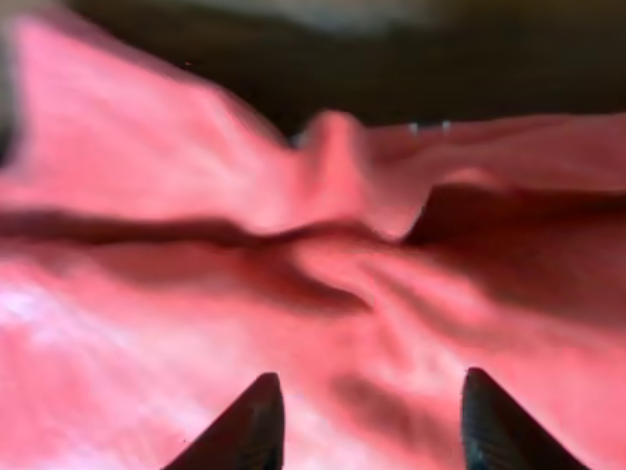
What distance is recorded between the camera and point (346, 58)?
0.399ft

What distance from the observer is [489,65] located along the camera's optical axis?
0.369 ft

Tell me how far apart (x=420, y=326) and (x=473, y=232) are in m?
0.031

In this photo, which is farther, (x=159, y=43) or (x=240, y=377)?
(x=240, y=377)

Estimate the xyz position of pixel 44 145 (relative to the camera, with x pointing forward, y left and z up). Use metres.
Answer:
(0.147, 0.076, 0.026)

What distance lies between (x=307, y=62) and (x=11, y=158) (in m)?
0.102

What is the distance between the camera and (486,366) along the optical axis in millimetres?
135

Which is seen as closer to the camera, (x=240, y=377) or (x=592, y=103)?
(x=592, y=103)

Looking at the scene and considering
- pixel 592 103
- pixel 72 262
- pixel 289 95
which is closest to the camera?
pixel 592 103

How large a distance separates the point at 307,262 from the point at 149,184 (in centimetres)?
5.1

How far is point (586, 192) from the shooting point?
0.113 m

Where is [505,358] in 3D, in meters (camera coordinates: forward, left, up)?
(0.132, -0.056, -0.036)

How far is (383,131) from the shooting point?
12.5cm

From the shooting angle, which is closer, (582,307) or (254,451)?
(254,451)

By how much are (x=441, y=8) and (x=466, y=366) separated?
0.098 m

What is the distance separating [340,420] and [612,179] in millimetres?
108

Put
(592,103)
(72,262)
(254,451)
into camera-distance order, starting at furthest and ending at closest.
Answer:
(72,262) → (592,103) → (254,451)

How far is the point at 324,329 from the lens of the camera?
0.142m

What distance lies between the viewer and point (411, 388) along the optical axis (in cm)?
14.6

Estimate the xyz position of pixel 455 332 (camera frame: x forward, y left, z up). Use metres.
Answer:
(0.133, -0.041, -0.028)

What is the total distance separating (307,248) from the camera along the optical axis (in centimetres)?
13.7

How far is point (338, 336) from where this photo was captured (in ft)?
0.468
